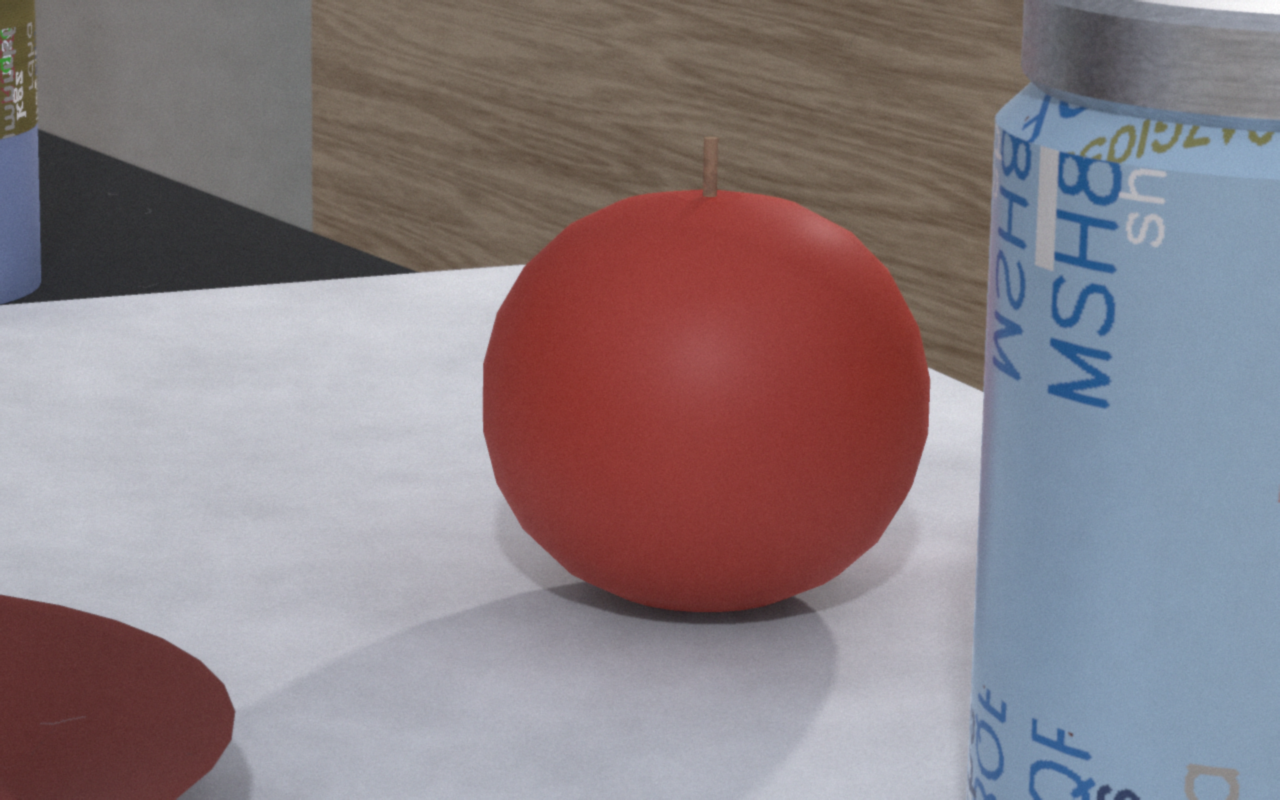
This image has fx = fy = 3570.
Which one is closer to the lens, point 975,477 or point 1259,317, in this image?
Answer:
point 1259,317
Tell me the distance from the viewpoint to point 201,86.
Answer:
Depth: 3532 millimetres.
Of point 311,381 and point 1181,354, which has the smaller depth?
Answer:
Point 1181,354, by the look of it.
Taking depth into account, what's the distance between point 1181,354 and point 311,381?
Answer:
It's about 366 millimetres.
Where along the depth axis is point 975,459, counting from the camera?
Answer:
Somewhere near 737 millimetres.
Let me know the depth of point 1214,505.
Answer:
Estimated at 456 millimetres.
